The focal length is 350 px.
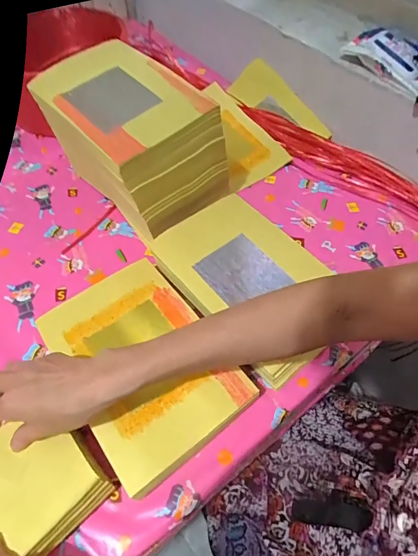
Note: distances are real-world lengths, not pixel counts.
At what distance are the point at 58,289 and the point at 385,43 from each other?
2.096 feet

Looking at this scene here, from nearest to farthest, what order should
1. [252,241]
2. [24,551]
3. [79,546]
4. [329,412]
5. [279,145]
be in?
[24,551] → [79,546] → [252,241] → [329,412] → [279,145]

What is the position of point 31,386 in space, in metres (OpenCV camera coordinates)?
(-0.155, 0.095, 0.306)

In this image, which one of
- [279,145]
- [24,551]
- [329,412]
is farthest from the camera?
[279,145]

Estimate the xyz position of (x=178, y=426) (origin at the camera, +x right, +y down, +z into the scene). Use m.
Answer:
(-0.031, 0.154, 0.361)

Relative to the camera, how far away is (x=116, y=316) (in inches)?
16.98

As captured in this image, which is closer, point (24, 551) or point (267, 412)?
point (24, 551)

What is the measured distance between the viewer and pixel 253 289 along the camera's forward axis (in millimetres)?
451

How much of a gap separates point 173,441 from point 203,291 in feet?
0.577

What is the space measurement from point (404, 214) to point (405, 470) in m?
0.403

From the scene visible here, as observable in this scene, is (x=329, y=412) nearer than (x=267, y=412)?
No

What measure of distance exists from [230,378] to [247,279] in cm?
13.5

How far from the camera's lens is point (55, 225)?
56.3cm

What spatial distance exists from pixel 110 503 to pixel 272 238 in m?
0.373

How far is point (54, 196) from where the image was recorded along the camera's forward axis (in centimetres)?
60.1

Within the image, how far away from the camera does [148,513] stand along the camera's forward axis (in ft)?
1.153

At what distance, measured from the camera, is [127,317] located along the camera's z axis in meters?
0.422

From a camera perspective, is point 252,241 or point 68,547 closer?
point 68,547

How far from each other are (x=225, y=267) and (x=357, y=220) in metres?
0.256

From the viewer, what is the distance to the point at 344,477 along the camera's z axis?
0.432 metres

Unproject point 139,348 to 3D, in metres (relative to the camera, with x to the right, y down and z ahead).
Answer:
(-0.064, 0.065, 0.320)

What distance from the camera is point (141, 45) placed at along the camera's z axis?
89.4 centimetres

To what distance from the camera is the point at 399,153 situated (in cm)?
66.3
